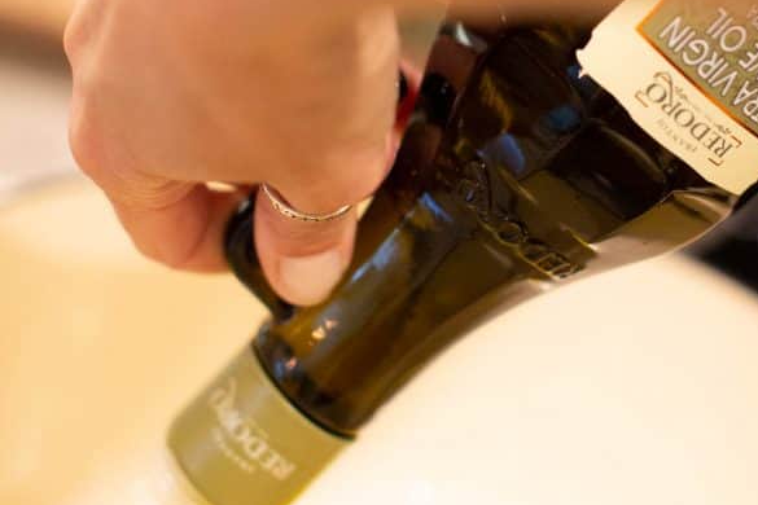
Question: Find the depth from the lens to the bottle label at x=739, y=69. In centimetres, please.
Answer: Roughly 44.6 cm from the viewpoint.

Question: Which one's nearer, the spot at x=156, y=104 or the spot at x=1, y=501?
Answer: The spot at x=156, y=104 is the nearer one.

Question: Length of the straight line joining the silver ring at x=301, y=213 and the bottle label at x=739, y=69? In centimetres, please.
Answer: About 9.9 cm.

